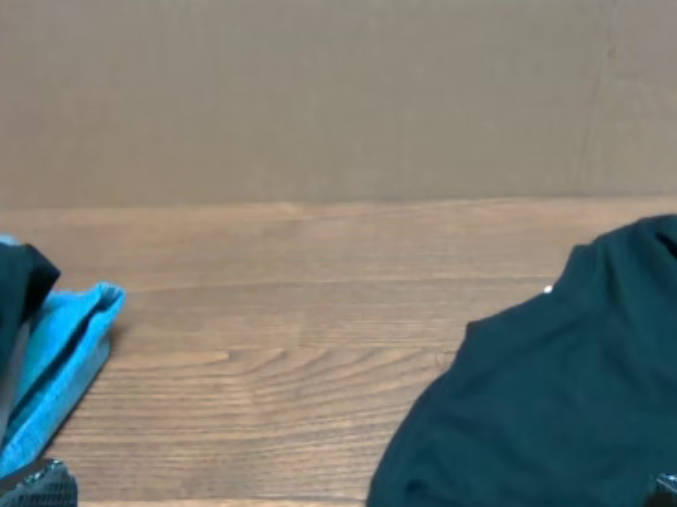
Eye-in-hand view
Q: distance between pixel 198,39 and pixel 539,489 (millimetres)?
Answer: 464 millimetres
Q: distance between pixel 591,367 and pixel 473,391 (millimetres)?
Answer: 81 millimetres
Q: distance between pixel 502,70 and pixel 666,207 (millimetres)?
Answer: 213 millimetres
